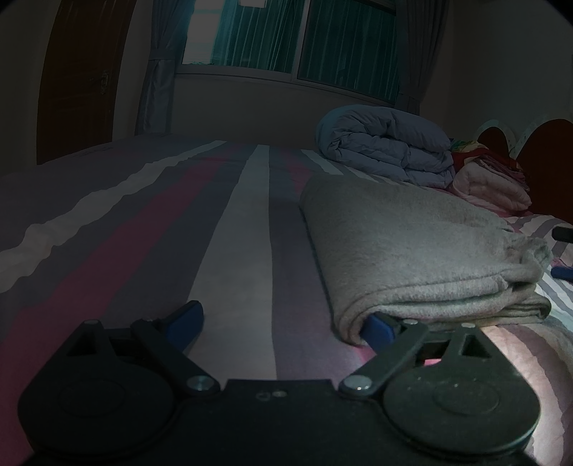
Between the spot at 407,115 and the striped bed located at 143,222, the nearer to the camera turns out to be the striped bed located at 143,222.
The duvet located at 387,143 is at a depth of 852 mm.
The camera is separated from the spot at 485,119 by 1227 mm.
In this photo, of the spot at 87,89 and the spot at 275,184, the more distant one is the spot at 87,89.
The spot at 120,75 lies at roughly 1222 mm from the camera.
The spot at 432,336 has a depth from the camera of 85 mm.
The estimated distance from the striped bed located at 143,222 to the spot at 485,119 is 1940 mm.
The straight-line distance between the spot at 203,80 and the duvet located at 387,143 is 1221 mm.
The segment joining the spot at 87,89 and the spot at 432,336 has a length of 2057 mm.
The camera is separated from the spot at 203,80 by 1392 mm.
